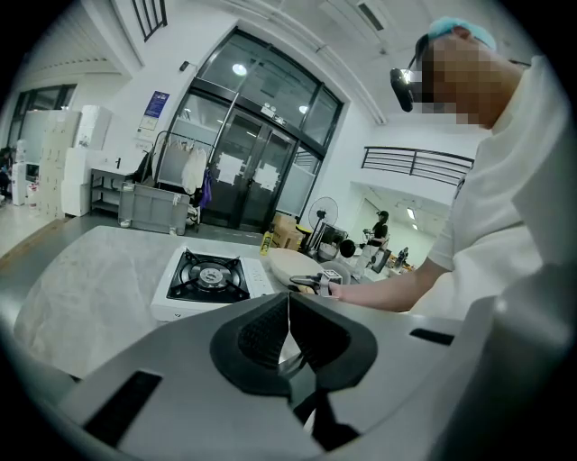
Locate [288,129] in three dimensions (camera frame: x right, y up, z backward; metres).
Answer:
(0.028, 2.196, -2.582)

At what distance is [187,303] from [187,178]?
2.358 meters

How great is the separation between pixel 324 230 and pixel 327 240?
0.268m

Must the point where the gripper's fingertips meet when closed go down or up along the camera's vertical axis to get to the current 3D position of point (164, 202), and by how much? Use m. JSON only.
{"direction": "up", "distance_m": 0.438}

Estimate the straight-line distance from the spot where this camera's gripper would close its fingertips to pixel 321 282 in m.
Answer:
0.355

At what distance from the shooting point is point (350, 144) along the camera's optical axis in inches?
128.57

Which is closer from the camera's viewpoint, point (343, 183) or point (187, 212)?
point (187, 212)

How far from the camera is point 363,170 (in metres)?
3.584

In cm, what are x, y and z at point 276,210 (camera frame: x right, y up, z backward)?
(-25.5, 46.8, -328.1)

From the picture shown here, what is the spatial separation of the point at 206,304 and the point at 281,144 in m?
3.186

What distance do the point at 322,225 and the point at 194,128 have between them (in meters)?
3.411

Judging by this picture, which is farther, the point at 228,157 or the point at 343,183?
the point at 343,183

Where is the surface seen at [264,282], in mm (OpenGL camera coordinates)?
(-74, -176, -432)

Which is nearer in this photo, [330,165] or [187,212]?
[187,212]

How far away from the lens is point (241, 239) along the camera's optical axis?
2.561 meters

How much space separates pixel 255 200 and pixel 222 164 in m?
1.006

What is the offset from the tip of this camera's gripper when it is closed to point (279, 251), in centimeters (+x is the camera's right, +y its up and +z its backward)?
(-4.9, -6.6, -60.9)

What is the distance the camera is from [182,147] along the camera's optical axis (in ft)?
5.260

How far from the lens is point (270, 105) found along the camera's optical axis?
2.193m

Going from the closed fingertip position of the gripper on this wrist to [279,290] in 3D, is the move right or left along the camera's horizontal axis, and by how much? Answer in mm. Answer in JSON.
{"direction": "left", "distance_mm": 40}

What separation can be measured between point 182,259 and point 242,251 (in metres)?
0.362

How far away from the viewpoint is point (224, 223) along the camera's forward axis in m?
2.752

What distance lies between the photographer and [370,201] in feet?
14.953

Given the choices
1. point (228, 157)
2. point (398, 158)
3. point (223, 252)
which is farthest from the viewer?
point (398, 158)

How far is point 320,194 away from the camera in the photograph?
3.397 meters

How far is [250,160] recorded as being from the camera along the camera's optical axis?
2.524 metres

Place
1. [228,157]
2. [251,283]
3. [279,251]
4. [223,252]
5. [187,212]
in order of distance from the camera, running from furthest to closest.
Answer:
[228,157]
[187,212]
[279,251]
[223,252]
[251,283]
